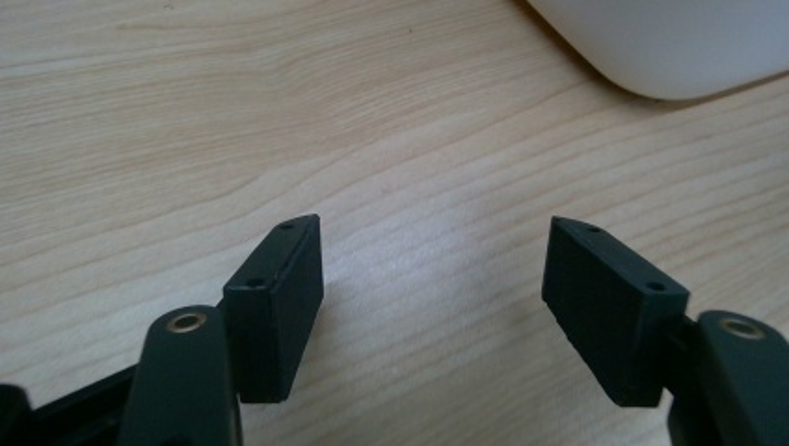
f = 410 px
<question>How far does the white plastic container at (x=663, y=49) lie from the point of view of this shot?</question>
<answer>It's about 13.3 cm away.</answer>
